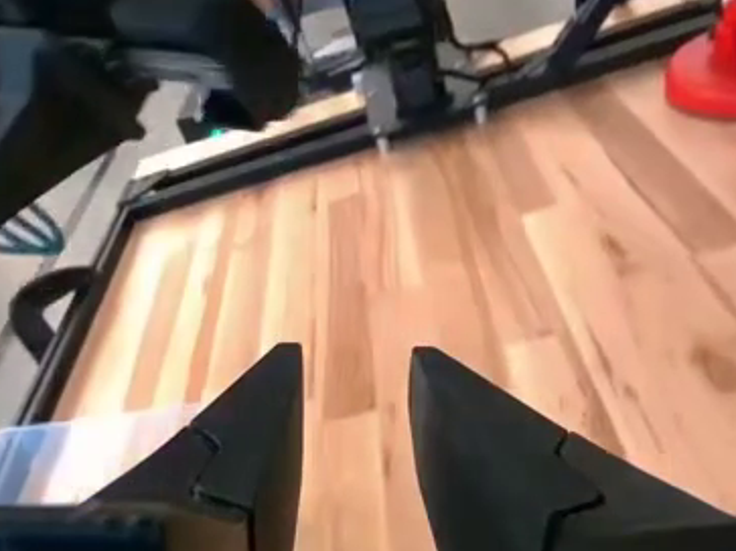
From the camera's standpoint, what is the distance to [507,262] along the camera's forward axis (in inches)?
20.32

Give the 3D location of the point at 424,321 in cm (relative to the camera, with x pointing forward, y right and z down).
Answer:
(49.1, 4.0, 3.3)

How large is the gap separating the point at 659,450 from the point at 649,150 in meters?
0.31

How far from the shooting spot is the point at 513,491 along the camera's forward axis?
6.8 cm

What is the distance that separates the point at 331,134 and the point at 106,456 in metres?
0.49

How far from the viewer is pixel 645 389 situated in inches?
15.36

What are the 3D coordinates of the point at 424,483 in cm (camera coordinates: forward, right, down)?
(9.7, 0.8, 3.0)

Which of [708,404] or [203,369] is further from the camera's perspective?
[203,369]

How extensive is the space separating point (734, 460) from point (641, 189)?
10.06 inches

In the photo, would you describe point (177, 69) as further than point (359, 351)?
No

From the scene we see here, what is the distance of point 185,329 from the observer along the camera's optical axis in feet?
1.88

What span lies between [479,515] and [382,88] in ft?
2.30

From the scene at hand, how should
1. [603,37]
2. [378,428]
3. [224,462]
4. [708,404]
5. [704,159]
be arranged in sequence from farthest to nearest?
[603,37] → [704,159] → [378,428] → [708,404] → [224,462]

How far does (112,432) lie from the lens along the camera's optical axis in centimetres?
37.9

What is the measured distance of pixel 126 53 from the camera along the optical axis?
0.21 m

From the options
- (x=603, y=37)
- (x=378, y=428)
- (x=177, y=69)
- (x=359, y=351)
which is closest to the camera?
(x=177, y=69)

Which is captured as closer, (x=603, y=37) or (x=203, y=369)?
(x=203, y=369)

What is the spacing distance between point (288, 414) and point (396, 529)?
308 mm

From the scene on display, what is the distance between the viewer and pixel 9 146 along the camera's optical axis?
0.21 meters

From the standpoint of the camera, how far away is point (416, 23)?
0.65 meters

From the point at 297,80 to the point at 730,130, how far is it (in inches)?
18.74

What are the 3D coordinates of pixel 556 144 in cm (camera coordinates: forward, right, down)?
(63.0, 17.3, -12.2)

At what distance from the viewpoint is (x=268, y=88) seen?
211mm
